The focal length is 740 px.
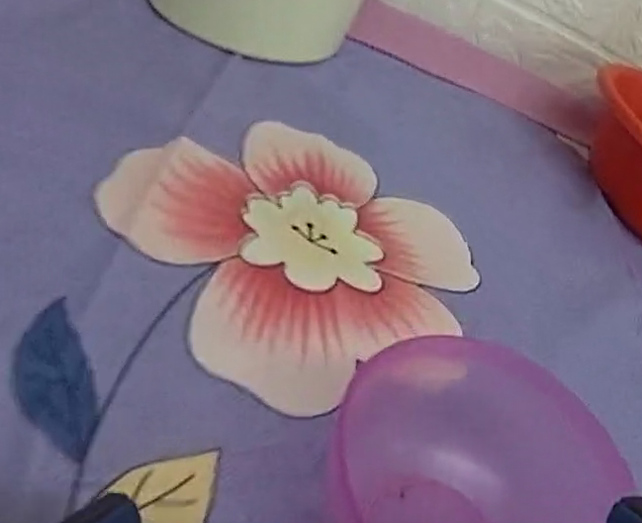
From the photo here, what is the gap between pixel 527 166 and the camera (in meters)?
0.43

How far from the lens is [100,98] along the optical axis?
0.31 metres

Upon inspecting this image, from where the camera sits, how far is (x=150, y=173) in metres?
0.29

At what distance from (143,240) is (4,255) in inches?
2.06

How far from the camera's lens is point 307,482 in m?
0.22

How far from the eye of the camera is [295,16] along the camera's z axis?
387mm

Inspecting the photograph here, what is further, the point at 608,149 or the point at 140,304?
the point at 608,149

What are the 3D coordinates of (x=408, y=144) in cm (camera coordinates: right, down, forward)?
(4.6, -6.3, 38.8)

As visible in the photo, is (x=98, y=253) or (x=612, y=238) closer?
(x=98, y=253)

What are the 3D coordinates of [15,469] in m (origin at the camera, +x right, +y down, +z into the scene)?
(-0.084, 0.054, 0.182)

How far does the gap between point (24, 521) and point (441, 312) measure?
0.18 meters

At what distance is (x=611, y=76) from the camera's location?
444 millimetres

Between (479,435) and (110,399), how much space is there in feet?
0.39

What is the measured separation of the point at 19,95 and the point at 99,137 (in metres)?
0.04

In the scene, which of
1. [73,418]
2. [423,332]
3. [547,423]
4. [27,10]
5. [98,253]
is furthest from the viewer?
[27,10]

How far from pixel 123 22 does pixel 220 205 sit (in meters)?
0.15

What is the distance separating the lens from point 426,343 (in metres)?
0.22

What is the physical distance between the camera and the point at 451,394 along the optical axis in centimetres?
23.0

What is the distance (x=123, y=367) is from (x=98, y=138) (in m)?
0.12

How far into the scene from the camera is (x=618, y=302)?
359 millimetres

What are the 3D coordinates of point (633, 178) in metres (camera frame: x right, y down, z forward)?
(0.185, -0.052, 0.412)

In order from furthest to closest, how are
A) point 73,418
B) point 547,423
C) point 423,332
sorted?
point 423,332 > point 547,423 > point 73,418

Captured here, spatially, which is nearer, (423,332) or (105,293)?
(105,293)
